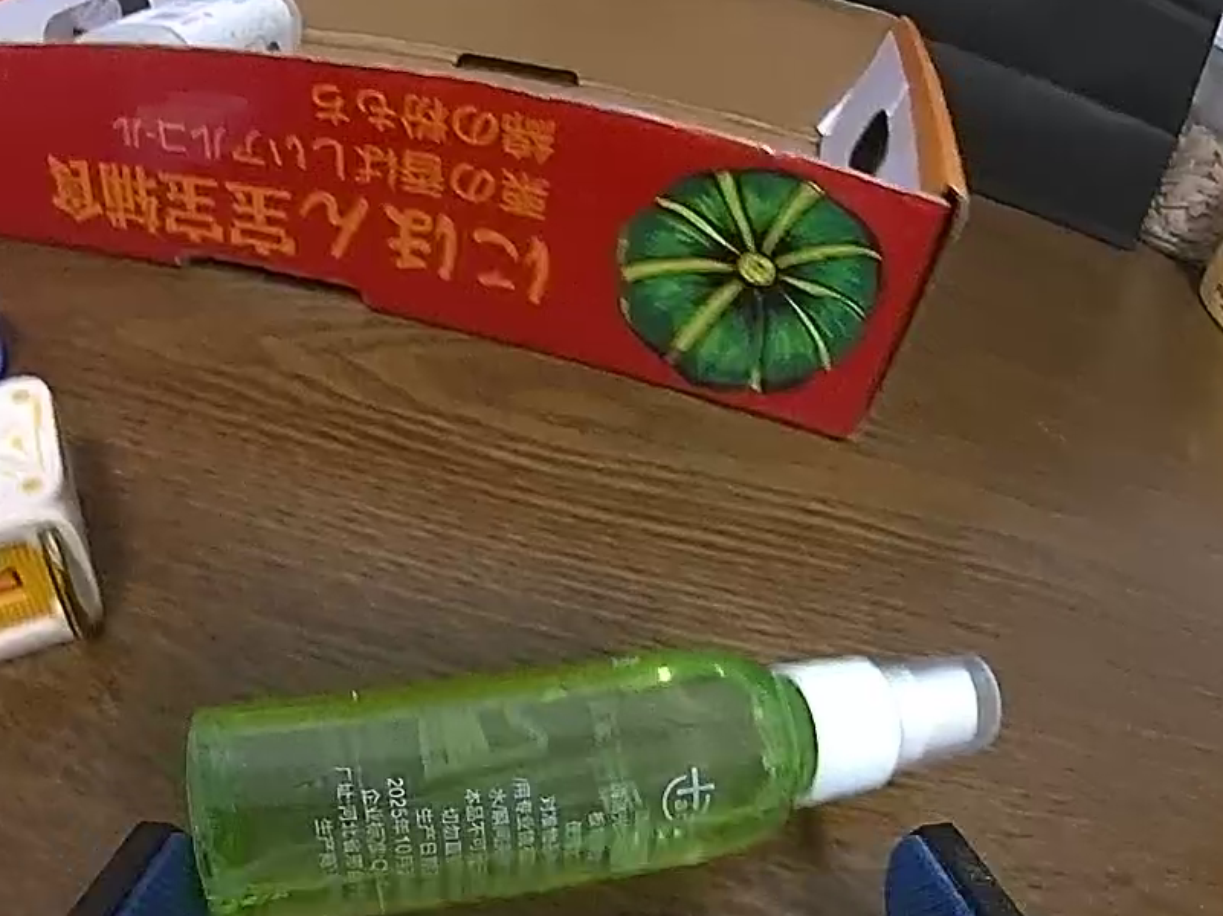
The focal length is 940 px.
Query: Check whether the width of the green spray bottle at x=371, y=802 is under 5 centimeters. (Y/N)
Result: Y
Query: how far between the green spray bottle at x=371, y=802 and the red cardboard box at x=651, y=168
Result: roughly 14.2 centimeters
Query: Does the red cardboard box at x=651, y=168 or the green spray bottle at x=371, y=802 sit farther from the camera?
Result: the red cardboard box
